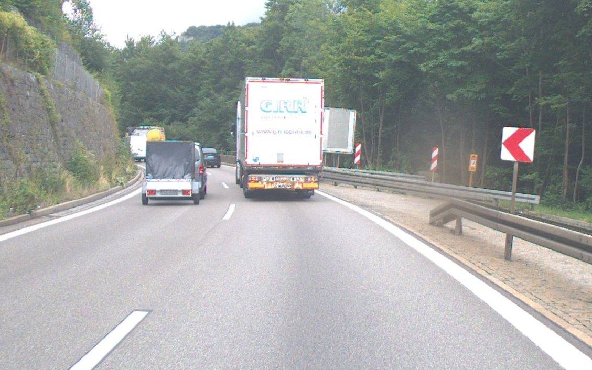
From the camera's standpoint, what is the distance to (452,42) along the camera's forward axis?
50081 millimetres

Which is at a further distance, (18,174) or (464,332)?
(18,174)

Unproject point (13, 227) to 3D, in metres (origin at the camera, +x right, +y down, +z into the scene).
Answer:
(-5.81, 0.82, 17.93)

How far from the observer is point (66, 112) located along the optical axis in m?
32.0

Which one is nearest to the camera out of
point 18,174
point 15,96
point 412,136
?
point 18,174

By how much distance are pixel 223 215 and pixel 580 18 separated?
1727 centimetres

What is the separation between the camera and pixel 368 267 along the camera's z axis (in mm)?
11685

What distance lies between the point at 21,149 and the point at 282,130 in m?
7.86

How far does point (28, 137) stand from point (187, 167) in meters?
4.89

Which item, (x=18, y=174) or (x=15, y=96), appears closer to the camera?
(x=18, y=174)

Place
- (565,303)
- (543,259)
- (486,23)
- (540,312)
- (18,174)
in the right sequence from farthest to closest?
1. (486,23)
2. (18,174)
3. (543,259)
4. (565,303)
5. (540,312)

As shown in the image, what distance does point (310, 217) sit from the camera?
68.3 feet

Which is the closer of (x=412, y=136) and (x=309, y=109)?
(x=309, y=109)

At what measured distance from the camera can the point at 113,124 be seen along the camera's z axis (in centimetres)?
5202

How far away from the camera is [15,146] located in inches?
925

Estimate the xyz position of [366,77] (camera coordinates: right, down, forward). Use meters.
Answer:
(4.80, -6.99, 57.22)

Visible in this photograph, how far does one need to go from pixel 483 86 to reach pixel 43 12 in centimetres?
2219

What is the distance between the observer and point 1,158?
825 inches

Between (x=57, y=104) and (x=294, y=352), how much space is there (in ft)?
84.3

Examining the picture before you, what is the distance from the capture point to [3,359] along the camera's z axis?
656cm

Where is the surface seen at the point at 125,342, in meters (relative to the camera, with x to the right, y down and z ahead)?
(-1.39, 1.23, 7.10)

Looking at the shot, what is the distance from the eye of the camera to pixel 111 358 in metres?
6.55

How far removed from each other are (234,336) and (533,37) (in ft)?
132
